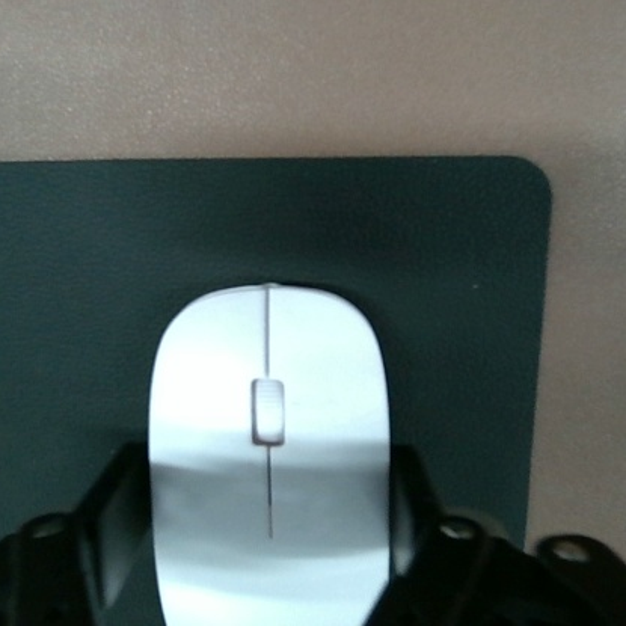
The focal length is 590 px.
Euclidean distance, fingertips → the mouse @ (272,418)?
Around 0.039 m, I'd say.
